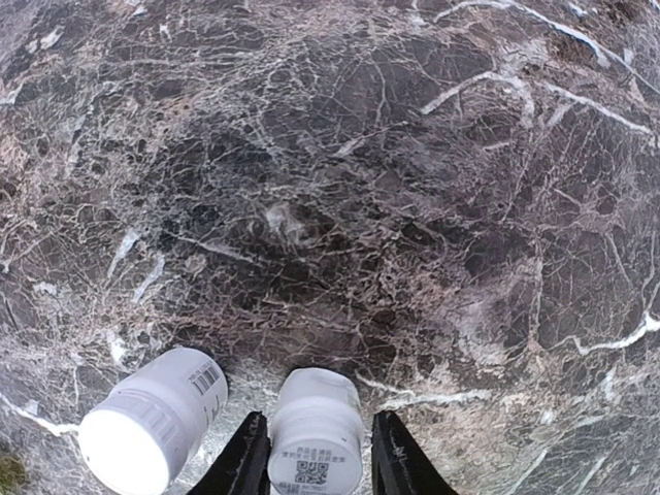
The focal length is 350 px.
In a top-bottom mirrored copy of this photo, which side shows the lid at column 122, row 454, left or right?
A) left
B) right
A
Starting at the middle of the photo, does the path to the lid head away from or towards the right border?
A) towards
B) away from
B
